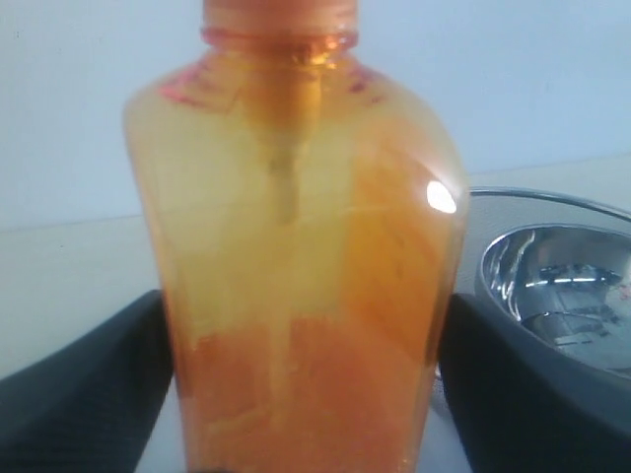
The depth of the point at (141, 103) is 43.8 centimeters.
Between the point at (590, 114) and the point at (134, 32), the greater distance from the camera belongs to the point at (590, 114).
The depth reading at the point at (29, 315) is 35.7 centimeters.
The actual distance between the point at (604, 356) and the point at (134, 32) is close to 41.8 centimeters.
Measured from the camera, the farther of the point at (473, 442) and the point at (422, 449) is the point at (422, 449).
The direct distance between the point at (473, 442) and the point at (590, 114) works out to 59.3 centimeters.
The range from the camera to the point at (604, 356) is 28.0 centimeters.
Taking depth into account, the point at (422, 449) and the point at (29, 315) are 28.7 centimeters apart.
